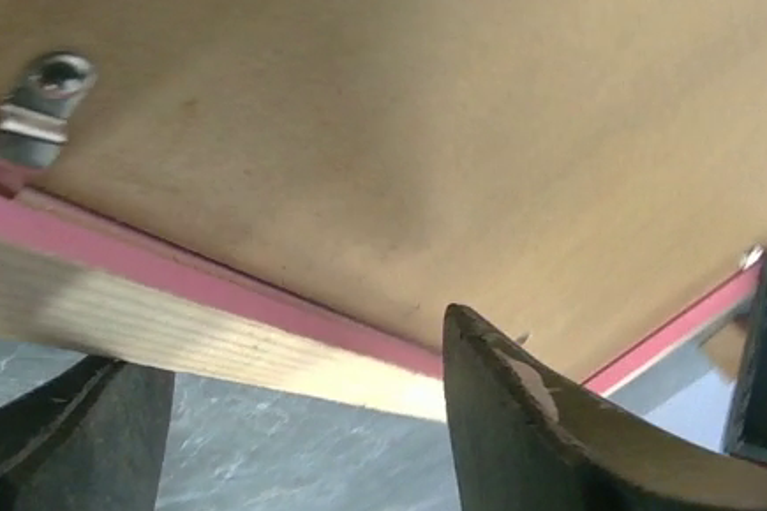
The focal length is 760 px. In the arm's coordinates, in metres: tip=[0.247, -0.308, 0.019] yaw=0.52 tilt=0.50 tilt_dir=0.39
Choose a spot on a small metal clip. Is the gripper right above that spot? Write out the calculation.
Small metal clip: at (59, 78)
Going straight down, the gripper lands at: (286, 302)
Error right in the image ≈ -0.026 m
Error up in the image ≈ 0.067 m
Image right, in the arm's axes = (cos(yaw), sin(yaw)) = (cos(0.52), sin(0.52)) = (0.868, 0.497)
Image up, in the arm's axes = (-sin(yaw), cos(yaw)) = (-0.497, 0.868)
Move = error right × image right + error up × image up = -0.026 × (0.868, 0.497) + 0.067 × (-0.497, 0.868) = (-0.056, 0.045) m
New position = tip + move = (0.247, -0.308) + (-0.056, 0.045) = (0.191, -0.263) m
Length of the move = √((-0.056)² + 0.045²) = 0.072 m
Lined up (within 0.02 m)? 0.072 ≥ 0.02, so no
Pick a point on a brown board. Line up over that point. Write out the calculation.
Brown board: at (510, 44)
Going straight down, the gripper lands at: (286, 302)
Error right in the image ≈ 0.046 m
Error up in the image ≈ 0.045 m
Image right, in the arm's axes = (cos(yaw), sin(yaw)) = (cos(0.52), sin(0.52)) = (0.868, 0.497)
Image up, in the arm's axes = (-sin(yaw), cos(yaw)) = (-0.497, 0.868)
Move = error right × image right + error up × image up = 0.046 × (0.868, 0.497) + 0.045 × (-0.497, 0.868) = (0.018, 0.062) m
New position = tip + move = (0.247, -0.308) + (0.018, 0.062) = (0.265, -0.246) m
Length of the move = √(0.018² + 0.062²) = 0.065 m
Lined up before moving (within 0.02 m)? 0.065 ≥ 0.02, so no
